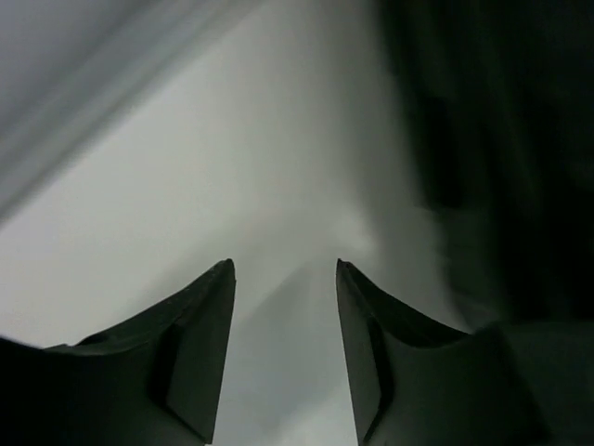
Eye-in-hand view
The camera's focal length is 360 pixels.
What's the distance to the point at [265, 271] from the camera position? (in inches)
8.6 inches or so.

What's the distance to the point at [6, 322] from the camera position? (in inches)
8.7 inches or so.

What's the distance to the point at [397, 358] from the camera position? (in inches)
2.2 inches or so.

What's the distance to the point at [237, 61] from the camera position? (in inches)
8.9 inches or so.

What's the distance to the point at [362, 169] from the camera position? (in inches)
8.7 inches or so.

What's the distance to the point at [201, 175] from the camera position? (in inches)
8.8 inches or so.

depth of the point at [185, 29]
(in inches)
The camera is 9.0 inches from the point at [185, 29].

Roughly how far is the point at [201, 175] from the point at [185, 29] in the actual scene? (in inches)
I get 3.7 inches.

